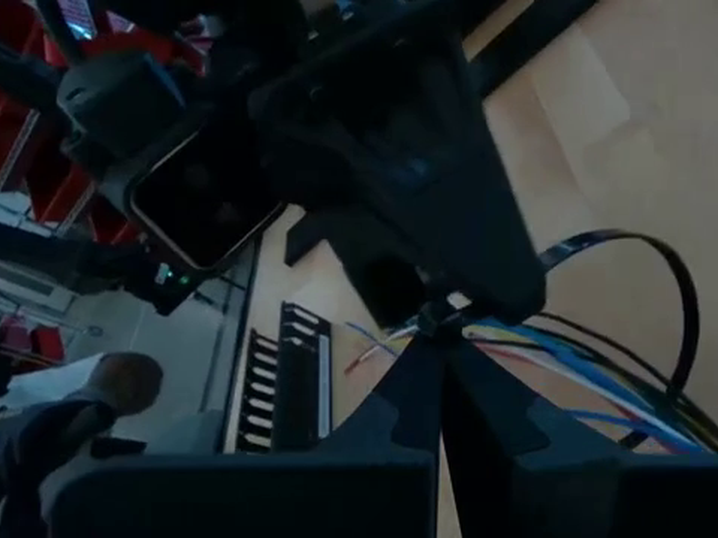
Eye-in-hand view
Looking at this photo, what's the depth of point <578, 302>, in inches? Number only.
9.5
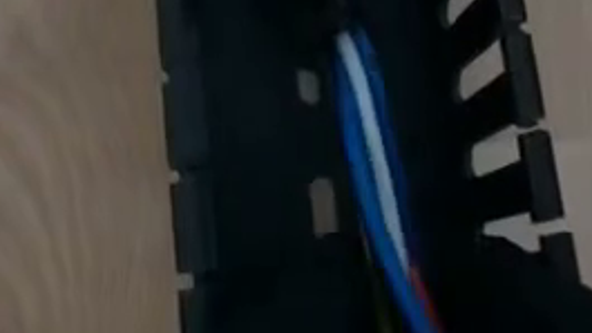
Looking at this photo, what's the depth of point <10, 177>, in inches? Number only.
5.3
